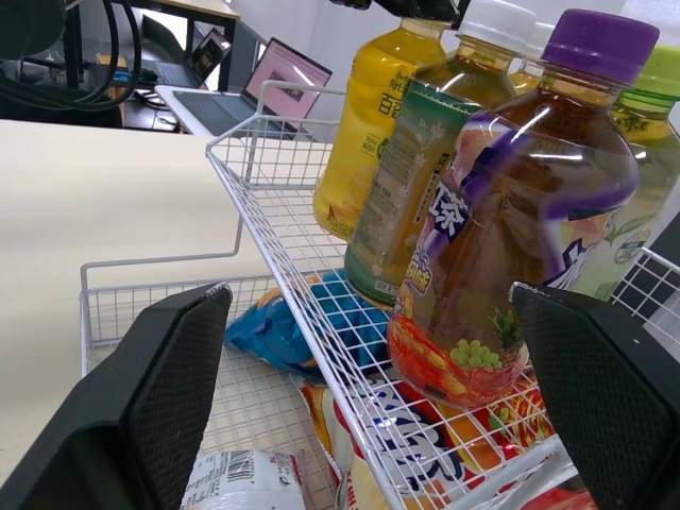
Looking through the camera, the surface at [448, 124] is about 18 cm away.
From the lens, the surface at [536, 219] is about 13 cm away.
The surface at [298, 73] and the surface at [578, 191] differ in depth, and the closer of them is the surface at [578, 191].
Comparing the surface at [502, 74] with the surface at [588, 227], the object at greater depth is the surface at [502, 74].
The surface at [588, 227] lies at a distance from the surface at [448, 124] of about 7 cm.
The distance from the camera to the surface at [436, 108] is 18 cm.
